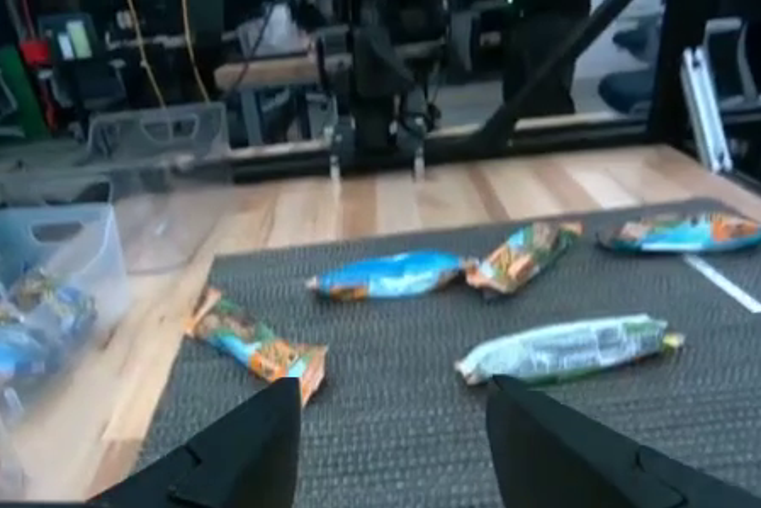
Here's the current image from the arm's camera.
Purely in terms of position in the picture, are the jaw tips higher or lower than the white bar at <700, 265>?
Lower.
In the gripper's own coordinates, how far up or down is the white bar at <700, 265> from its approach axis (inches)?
2.3 inches down.
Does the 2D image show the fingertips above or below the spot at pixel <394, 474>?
Above.
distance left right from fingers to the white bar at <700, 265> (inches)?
10.4 inches right.
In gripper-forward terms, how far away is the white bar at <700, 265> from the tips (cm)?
31.5 centimetres.
